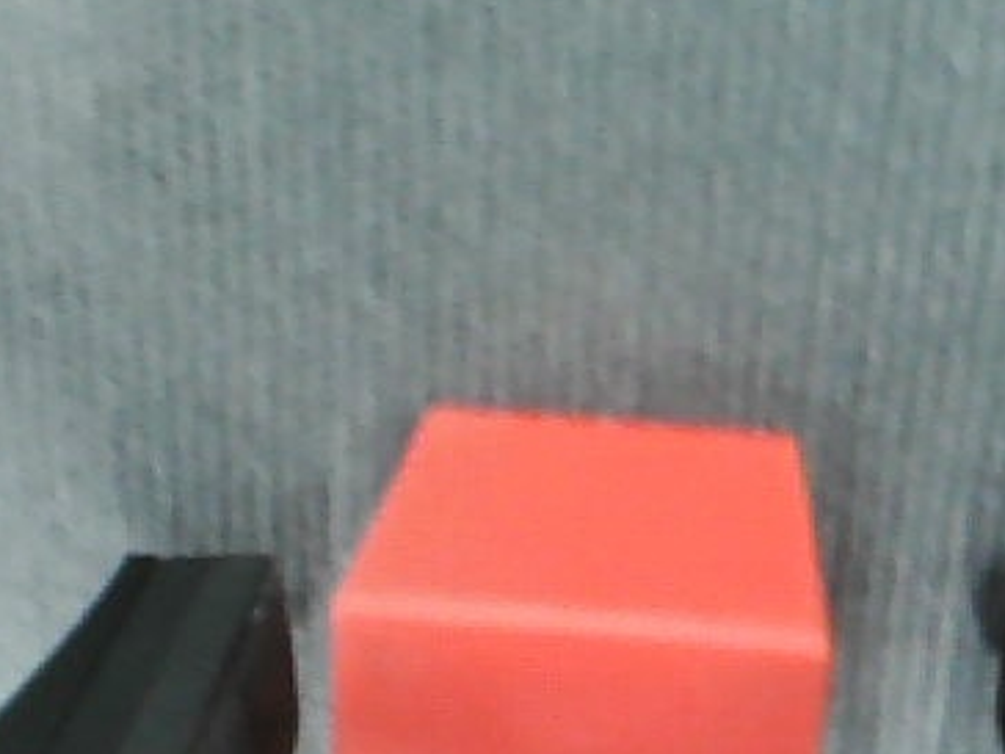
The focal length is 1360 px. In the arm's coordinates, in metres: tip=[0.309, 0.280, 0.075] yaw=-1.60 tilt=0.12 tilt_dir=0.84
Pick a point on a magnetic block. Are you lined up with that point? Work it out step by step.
Magnetic block: pixel (583, 642)
Going straight down, the gripper lands at: (631, 609)
Offset right in the image ≈ 0.000 m
Offset up in the image ≈ 0.015 m, ignoring height (the point only appears below the landing spot because of the viewpoint)
Image right, in the arm's axes = (cos(yaw), sin(yaw)) = (cos(-1.60), sin(-1.60)) = (-0.029, -1.000)
Image up, in the arm's axes = (-sin(yaw), cos(yaw)) = (1.000, -0.029)
Move = offset right * image right + offset up * image up = 0.000 * (-0.029, -1.000) + 0.015 * (1.000, -0.029) = (0.015, 0.000) m
Goal = tip + move = (0.309, 0.280) + (0.015, 0.000) = (0.324, 0.280) m
Distance to move = sqrt(0.015^2 + 0.000^2) = 0.015 m
Lined up (within 0.02 m)? 0.015 < 0.02, so yes
